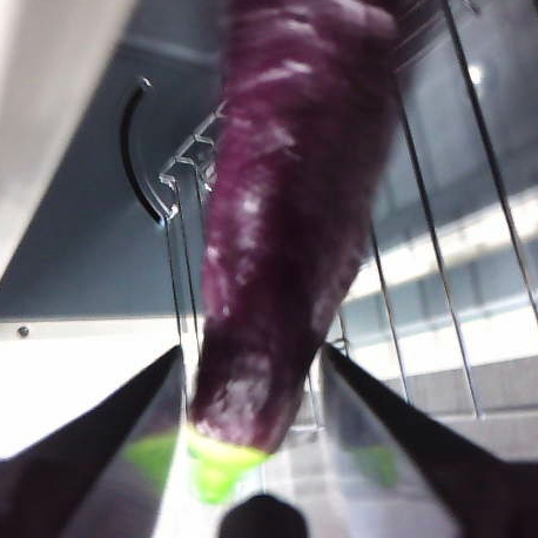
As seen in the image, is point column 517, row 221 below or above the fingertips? above
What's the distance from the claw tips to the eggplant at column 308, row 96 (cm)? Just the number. 6.4
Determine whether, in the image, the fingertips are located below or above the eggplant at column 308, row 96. below
